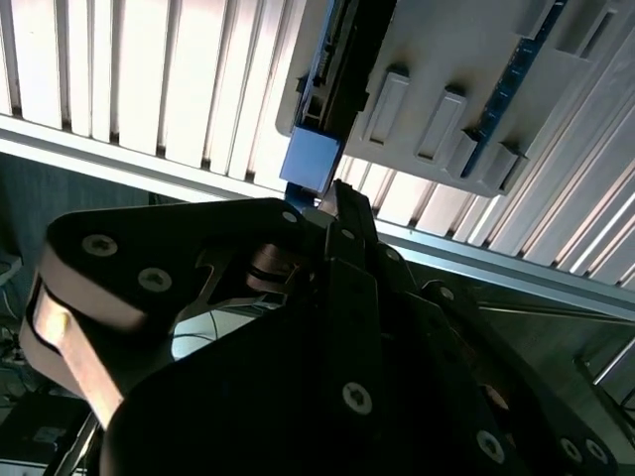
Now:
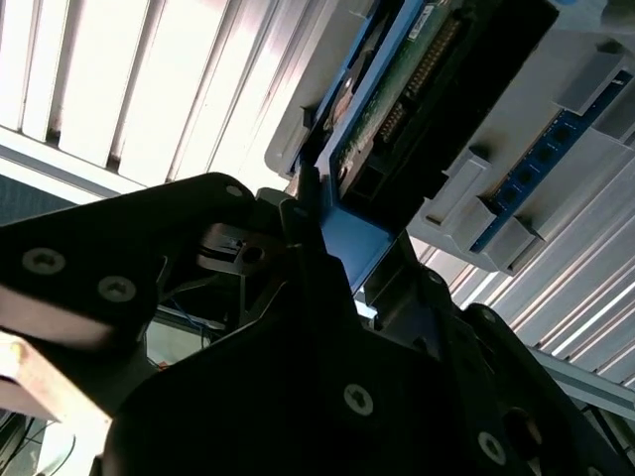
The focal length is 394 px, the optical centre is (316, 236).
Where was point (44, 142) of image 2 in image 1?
[108, 142]
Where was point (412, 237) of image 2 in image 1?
[410, 176]
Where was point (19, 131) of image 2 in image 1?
[90, 137]
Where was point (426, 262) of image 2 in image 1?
[429, 199]
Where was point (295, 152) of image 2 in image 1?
[294, 114]
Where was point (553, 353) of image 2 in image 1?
[571, 270]
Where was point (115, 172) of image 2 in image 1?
[163, 157]
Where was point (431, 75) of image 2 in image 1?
[340, 26]
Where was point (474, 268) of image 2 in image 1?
[476, 196]
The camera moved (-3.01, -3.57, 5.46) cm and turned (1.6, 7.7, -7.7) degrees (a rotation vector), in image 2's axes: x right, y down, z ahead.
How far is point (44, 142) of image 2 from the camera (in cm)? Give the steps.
Same point in image 1: (108, 142)
Lens distortion: small
With the camera's turn undone = (108, 142) rotated by (-1.6, -7.7, 7.7) degrees = (52, 114)
Disparity in y = 114 − 142 = -28 px
Pixels from centre = 114 − 236 = -122 px
Depth = (focal length × move down − pixels from centre × move ahead) / disparity = (394 × (-3.57) − (-122) × 5.46) / (-28) = (-1406.58 − (-666.12)) / (-28) = -740.46 / (-28) = 26.4 cm
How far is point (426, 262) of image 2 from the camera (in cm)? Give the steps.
Same point in image 1: (429, 199)
Lens distortion: small
With the camera's turn undone = (429, 199) rotated by (-1.6, -7.7, 7.7) degrees = (377, 222)
Disparity in x = 377 − 426 = -49 px
Pixels from centre = 377 − 316 = 61 px
Depth = (focal length × move right − pixels from centre × move ahead) / disparity = (394 × (-3.01) − 61 × 5.46) / (-49) = (-1185.94 − 333.06) / (-49) = -1519 / (-49) = 31.0 cm
